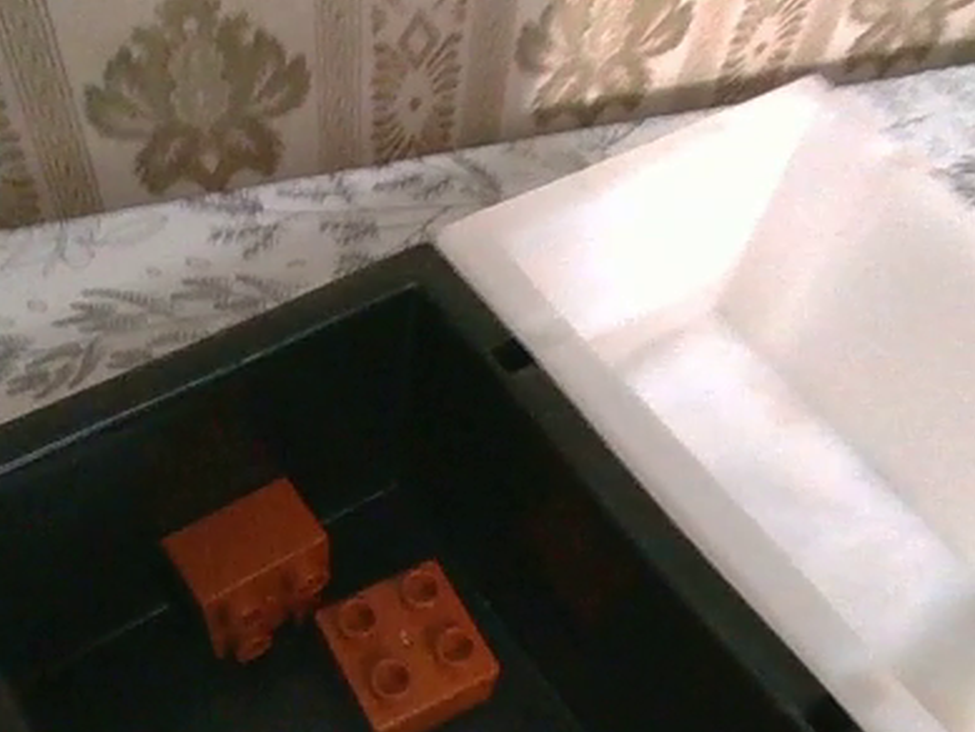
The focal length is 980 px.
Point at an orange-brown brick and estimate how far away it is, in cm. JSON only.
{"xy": [254, 560], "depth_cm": 21.3}
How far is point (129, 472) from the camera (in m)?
0.187
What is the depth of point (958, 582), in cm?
26.9
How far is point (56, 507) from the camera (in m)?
0.181
